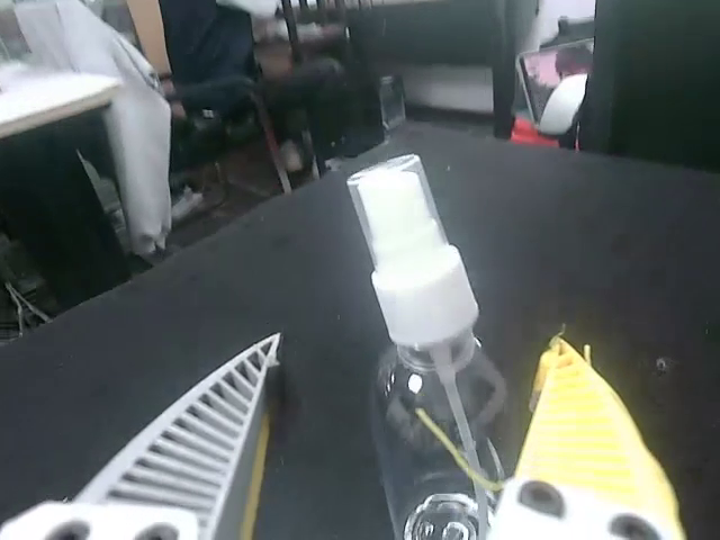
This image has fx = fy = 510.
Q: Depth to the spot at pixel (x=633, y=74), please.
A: It's 543 mm away.
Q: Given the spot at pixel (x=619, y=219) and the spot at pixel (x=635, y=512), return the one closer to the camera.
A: The closer one is the spot at pixel (x=635, y=512).
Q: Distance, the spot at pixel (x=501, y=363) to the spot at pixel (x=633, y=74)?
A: ~443 mm
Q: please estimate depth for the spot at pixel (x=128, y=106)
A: It's about 1331 mm away.
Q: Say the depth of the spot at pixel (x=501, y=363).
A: About 258 mm.
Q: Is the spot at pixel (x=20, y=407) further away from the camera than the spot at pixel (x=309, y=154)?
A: No
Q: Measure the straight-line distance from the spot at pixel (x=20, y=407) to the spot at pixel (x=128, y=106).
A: It's about 1217 mm.
